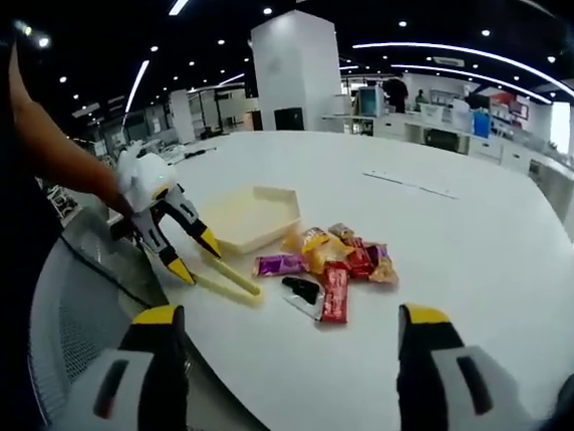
### How far away does point (410,333) sit from the point where this was shot? Round it. Don't use digits.
Seven centimetres.

### Point (395,146) closer than point (311,55)? Answer yes or no.
Yes.

### Find which of point (284,249) and point (358,64) lies farther from the camera.
Point (358,64).

### Assess if point (313,87) is at a larger distance from the camera than point (198,216). Answer yes or no.
Yes.

### If you stretched a string from point (198,216) straight to point (313,87), how long would it be? Round it. Don't use digits.
Three hundred fourteen centimetres.

### Calculate the distance from point (395,146) to point (410,333). Round it. Don't use digits.
One hundred two centimetres.

